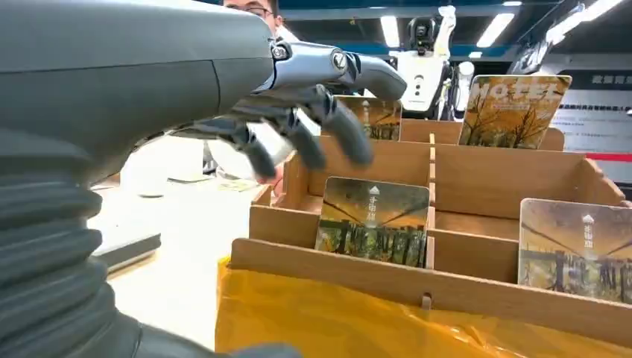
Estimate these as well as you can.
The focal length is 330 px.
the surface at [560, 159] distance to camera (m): 0.222
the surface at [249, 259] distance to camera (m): 0.158
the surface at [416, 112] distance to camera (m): 1.952
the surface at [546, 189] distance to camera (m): 0.229
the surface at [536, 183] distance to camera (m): 0.231
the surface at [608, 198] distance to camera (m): 0.183
